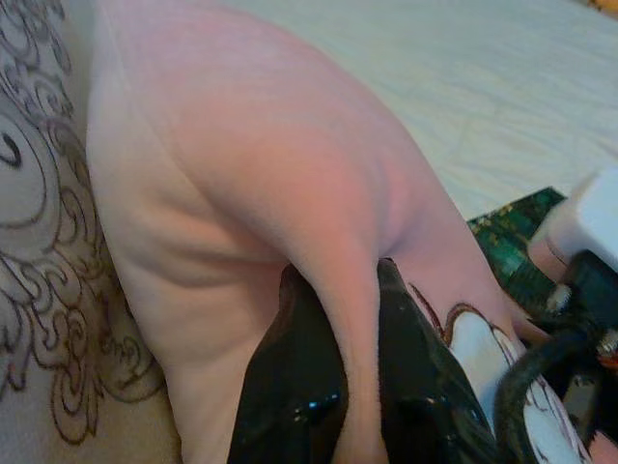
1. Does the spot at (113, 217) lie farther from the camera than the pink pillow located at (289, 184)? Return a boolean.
true
